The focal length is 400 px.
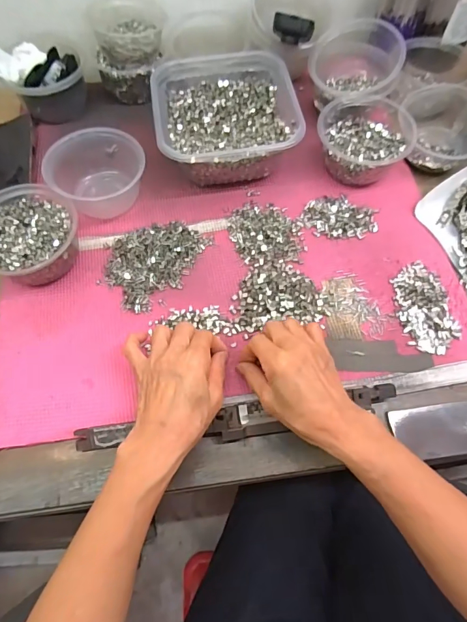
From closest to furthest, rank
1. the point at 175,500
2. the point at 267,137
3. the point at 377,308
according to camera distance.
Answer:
the point at 377,308 → the point at 267,137 → the point at 175,500

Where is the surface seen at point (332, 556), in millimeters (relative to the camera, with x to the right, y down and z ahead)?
(123, 305, 493)

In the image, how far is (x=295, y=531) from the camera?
1.581ft

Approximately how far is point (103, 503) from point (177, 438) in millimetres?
75

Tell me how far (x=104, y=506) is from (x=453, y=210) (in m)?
0.50

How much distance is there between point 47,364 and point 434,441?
0.40m

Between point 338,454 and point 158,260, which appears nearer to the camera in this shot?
point 338,454

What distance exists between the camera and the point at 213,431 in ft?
1.24

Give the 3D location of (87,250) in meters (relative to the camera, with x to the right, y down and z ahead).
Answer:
(-0.176, -0.073, 0.481)

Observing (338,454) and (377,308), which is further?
(377,308)

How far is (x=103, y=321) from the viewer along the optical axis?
0.44m

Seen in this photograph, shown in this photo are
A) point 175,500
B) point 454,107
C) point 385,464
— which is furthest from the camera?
point 175,500

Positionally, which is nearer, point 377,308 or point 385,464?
point 385,464

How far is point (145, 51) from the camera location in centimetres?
53.9

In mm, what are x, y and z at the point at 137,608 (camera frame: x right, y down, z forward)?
(-217, 675, 901)

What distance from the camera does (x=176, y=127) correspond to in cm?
51.0

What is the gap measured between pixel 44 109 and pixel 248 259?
37.4 centimetres

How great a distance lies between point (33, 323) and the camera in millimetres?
441

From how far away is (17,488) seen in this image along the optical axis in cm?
37.9

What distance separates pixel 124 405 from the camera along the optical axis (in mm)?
402

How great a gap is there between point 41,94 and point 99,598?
1.876ft

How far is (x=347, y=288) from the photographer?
455 millimetres

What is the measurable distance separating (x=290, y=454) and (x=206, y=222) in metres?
0.29
